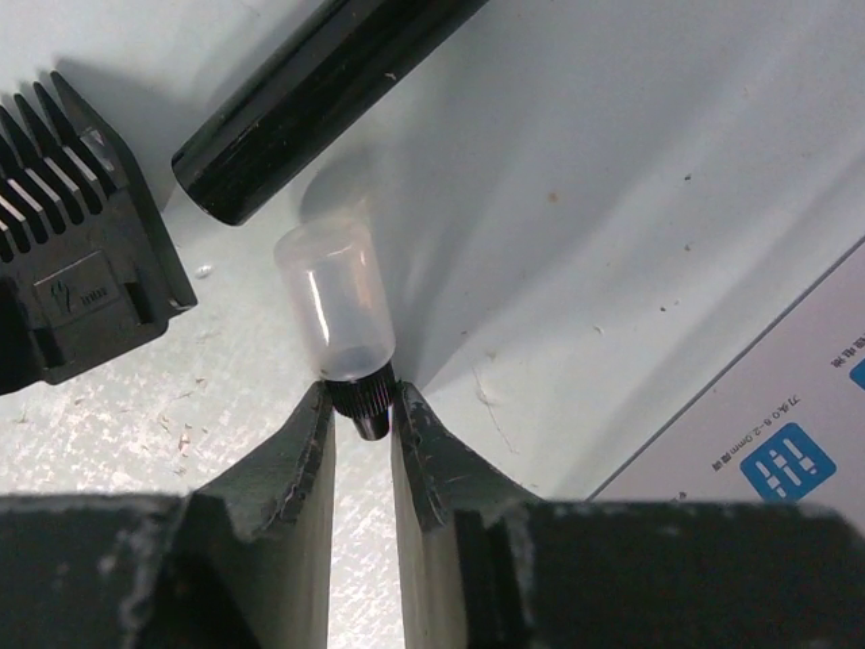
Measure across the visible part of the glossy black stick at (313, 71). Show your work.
Actual size: about 1.8 cm
Edge pixels: (286, 41), (356, 119)
Apparent size = sqrt((356 - 286)^2 + (119 - 41)^2) = 105 px
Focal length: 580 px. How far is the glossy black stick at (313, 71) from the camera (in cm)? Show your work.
Distance = focal length * actual size / apparent size = 580 * 1.8 / 105 = 9.9 cm
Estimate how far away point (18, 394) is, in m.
0.150
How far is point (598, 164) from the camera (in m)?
0.121
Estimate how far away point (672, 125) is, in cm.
11.8
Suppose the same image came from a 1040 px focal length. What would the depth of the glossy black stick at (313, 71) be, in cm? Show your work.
Distance = focal length * actual size / apparent size = 1040 * 1.8 / 105 = 17.8 cm
